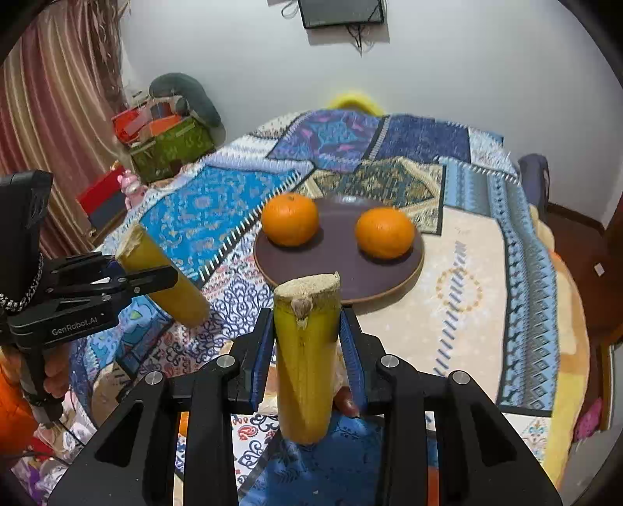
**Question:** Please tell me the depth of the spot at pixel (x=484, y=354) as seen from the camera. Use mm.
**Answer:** 163 millimetres from the camera.

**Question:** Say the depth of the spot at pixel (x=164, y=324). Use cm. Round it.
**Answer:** The camera is 24 centimetres from the spot at pixel (x=164, y=324).

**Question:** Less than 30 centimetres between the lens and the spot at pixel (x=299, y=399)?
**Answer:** Yes.

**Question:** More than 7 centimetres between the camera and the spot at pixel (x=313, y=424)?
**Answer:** Yes.

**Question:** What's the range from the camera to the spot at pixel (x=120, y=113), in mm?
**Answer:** 1196 millimetres from the camera.

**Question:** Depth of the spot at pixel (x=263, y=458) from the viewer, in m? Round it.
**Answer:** It's 0.14 metres away.

